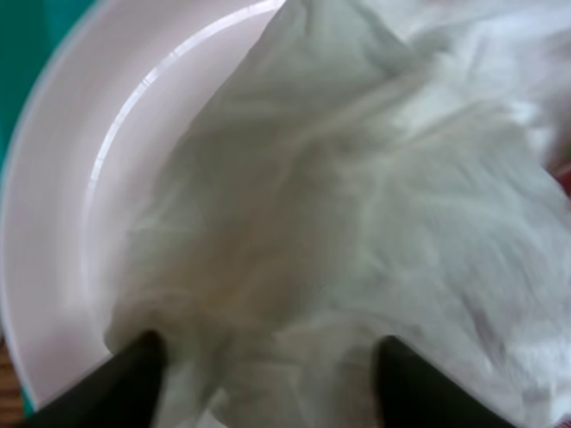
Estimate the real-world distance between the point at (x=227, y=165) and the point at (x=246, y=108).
Approximately 0.7 inches.
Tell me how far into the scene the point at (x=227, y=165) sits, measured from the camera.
Approximately 4.9 inches.
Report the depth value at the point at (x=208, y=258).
Approximately 4.9 inches.
